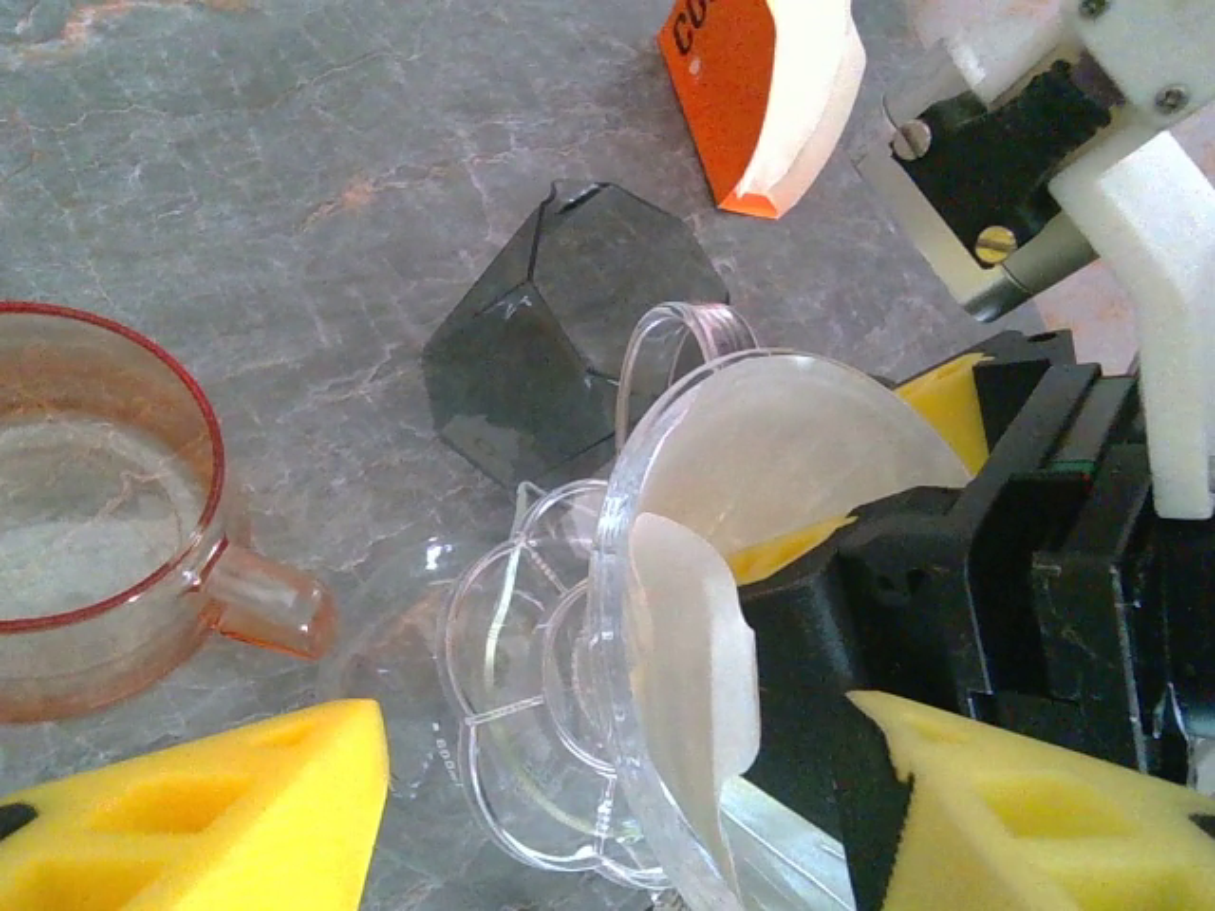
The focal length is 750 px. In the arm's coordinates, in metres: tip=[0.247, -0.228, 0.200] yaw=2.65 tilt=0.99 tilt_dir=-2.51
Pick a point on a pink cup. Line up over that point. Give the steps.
Pink cup: pixel (114, 648)
Spot straight below the gripper: (297, 759)
Error right in the image ≈ -0.058 m
Error up in the image ≈ 0.028 m
Image right, in the arm's axes = (cos(yaw), sin(yaw)) = (cos(2.65), sin(2.65)) = (-0.882, 0.472)
Image up, in the arm's axes = (-sin(yaw), cos(yaw)) = (-0.472, -0.882)
Move = error right × image right + error up × image up = -0.058 × (-0.882, 0.472) + 0.028 × (-0.472, -0.882) = (0.038, -0.052) m
Goal = tip + move = (0.247, -0.228) + (0.038, -0.052) = (0.285, -0.280) m
Length of the move = √(0.038² + (-0.052)²) = 0.064 m
Lined up already (within 0.02 m)? 0.064 ≥ 0.02, so no
